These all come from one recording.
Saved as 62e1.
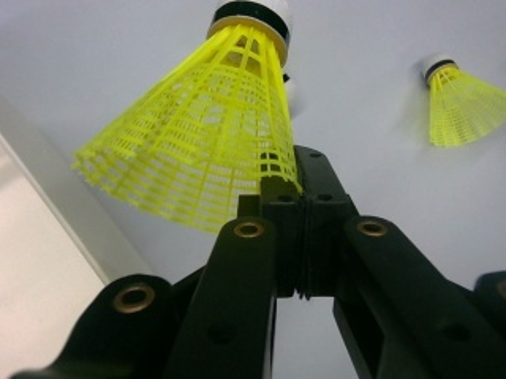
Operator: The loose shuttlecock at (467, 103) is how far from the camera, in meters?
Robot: approx. 0.275 m
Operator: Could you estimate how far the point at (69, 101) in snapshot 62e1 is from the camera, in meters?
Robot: approx. 0.283 m
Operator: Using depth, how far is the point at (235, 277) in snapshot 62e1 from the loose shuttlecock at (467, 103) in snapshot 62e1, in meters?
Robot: approx. 0.291 m
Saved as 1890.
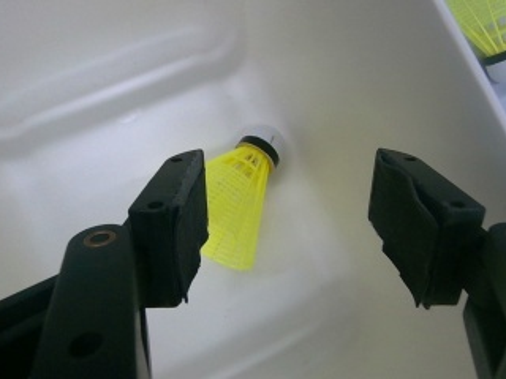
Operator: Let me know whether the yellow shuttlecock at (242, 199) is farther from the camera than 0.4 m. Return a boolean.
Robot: false
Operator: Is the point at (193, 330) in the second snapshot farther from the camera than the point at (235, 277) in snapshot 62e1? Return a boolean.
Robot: true
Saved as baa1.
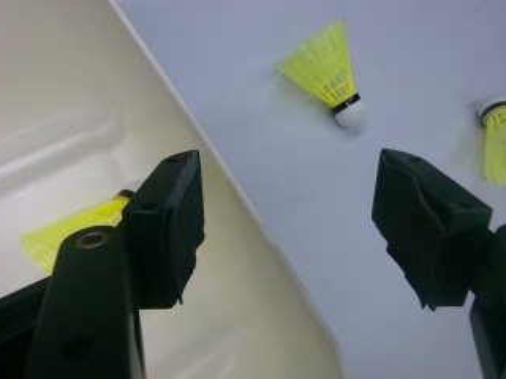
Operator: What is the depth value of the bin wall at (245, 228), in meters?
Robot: approx. 0.262 m
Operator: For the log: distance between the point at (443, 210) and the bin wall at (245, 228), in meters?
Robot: approx. 0.194 m
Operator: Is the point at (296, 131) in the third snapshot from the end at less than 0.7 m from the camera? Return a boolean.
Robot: true
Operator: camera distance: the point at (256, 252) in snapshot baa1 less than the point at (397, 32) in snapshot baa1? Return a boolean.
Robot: true
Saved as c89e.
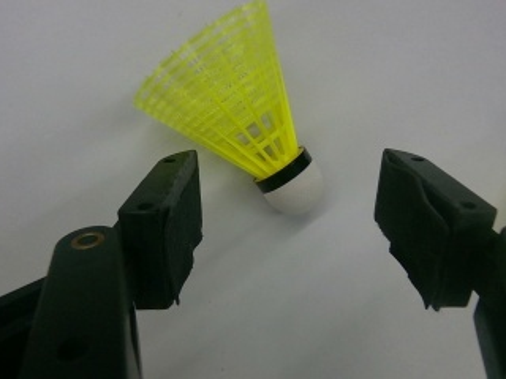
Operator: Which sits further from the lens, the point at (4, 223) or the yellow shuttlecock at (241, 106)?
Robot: the point at (4, 223)
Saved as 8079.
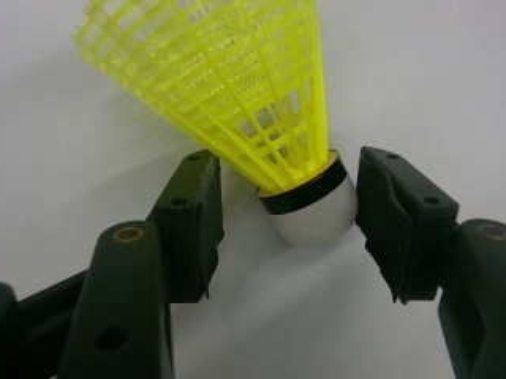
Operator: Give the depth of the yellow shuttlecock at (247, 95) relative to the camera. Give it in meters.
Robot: approx. 0.073 m
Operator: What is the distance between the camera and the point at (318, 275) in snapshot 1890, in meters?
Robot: approx. 0.210 m
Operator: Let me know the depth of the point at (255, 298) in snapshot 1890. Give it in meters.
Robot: approx. 0.206 m
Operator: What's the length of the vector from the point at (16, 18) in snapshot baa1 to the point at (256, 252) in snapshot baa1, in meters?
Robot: approx. 0.205 m
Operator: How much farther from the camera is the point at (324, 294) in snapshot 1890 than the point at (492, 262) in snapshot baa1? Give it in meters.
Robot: 0.140 m
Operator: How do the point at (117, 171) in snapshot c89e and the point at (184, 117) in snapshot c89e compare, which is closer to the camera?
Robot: the point at (184, 117) in snapshot c89e
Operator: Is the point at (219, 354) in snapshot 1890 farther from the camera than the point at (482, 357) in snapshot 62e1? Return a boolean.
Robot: true
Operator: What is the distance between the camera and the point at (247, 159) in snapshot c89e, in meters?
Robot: approx. 0.142 m
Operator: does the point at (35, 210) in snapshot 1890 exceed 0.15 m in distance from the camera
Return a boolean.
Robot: true
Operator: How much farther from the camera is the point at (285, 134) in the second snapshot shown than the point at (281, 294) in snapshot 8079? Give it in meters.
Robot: 0.099 m
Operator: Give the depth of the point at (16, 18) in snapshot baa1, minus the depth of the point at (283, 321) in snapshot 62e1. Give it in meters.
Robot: -0.057 m
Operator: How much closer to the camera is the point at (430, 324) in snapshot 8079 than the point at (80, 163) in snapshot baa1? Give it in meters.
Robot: 0.136 m
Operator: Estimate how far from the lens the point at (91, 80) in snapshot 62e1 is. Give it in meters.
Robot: approx. 0.290 m
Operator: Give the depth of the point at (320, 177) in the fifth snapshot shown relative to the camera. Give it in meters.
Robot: approx. 0.086 m
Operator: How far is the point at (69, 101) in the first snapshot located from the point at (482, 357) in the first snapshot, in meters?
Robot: approx. 0.312 m
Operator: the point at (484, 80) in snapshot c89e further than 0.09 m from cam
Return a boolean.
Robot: true
